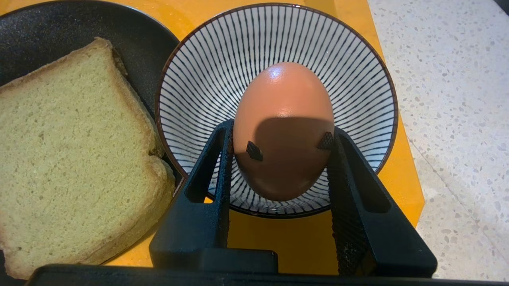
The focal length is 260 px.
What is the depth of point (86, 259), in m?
0.130
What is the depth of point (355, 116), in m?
0.148
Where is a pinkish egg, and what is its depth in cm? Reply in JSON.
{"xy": [283, 119], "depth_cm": 9.4}
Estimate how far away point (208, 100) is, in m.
0.157
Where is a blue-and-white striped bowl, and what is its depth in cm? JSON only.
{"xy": [198, 80], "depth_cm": 14.9}
